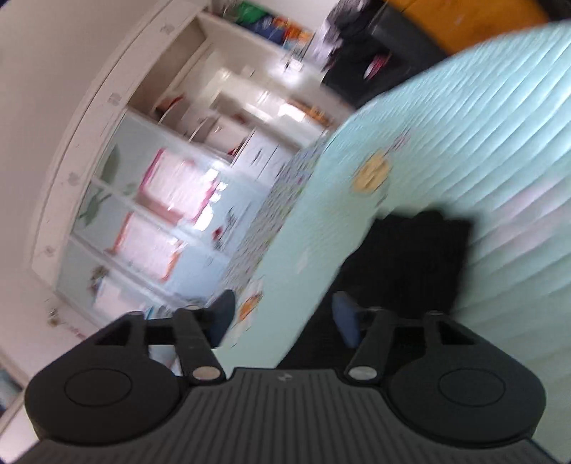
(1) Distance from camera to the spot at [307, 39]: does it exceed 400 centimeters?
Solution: nope
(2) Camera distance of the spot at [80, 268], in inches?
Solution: about 84.2 inches
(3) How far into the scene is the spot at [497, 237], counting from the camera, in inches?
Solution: about 4.9 inches
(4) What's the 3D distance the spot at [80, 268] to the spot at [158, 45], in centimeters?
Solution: about 238.4 centimeters
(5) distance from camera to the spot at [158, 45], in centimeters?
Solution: about 188.6 centimeters
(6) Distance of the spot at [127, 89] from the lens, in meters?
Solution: about 1.924 meters
